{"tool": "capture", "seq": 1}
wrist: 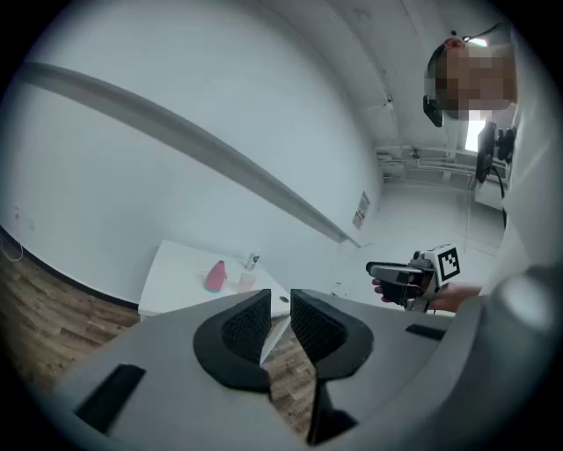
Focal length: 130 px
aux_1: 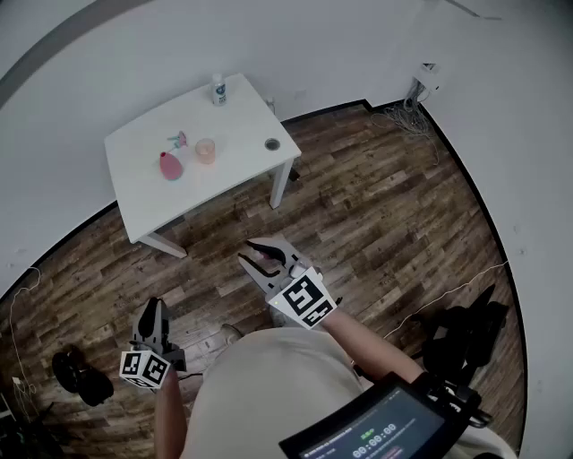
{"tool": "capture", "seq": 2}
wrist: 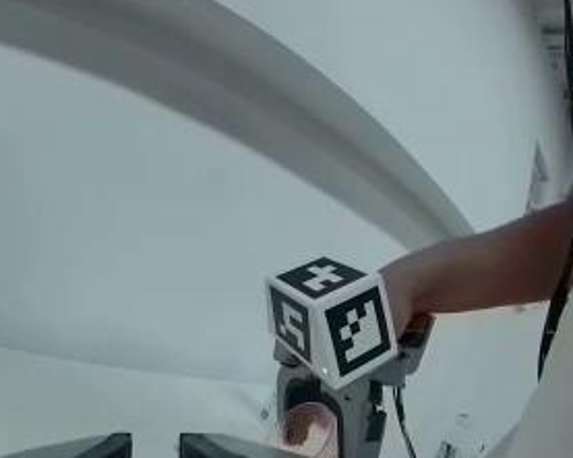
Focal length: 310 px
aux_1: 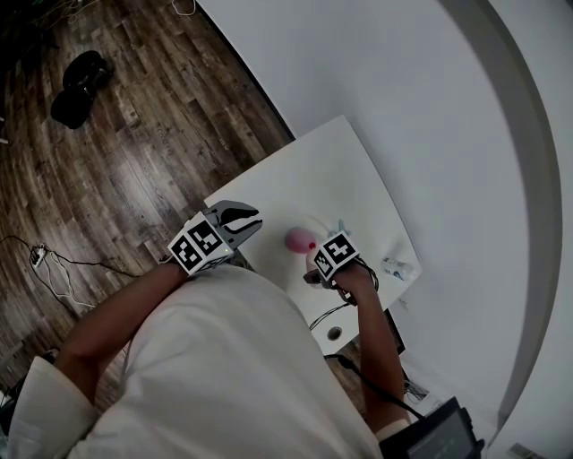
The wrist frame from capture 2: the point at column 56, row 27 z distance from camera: 45.2 cm
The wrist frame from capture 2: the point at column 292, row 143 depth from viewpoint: 81.8 cm
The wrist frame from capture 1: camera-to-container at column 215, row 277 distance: 54.5 cm
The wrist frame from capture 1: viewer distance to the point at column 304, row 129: 101.5 cm
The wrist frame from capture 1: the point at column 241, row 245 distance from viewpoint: 111.3 cm
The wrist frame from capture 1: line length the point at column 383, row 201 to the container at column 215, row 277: 317.4 cm
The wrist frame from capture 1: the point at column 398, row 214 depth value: 213.6 cm
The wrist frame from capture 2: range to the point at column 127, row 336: 60.4 cm
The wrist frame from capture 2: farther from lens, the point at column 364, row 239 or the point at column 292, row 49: the point at column 364, row 239
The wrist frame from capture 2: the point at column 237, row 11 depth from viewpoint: 53.6 cm
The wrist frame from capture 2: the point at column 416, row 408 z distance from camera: 163.8 cm
